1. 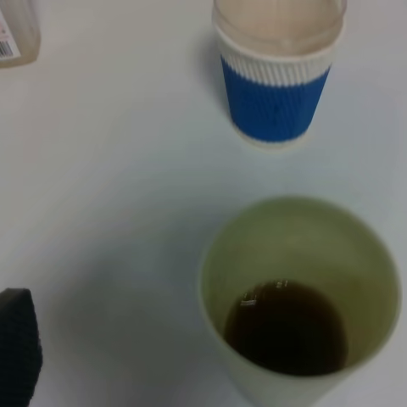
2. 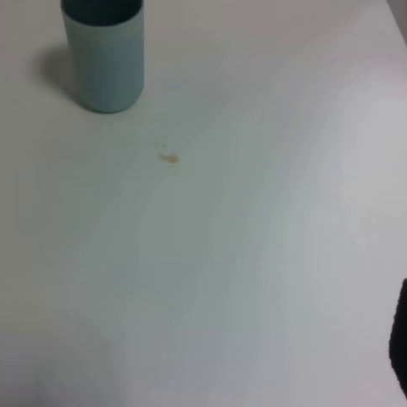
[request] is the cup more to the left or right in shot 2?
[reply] left
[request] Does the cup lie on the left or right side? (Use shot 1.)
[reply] right
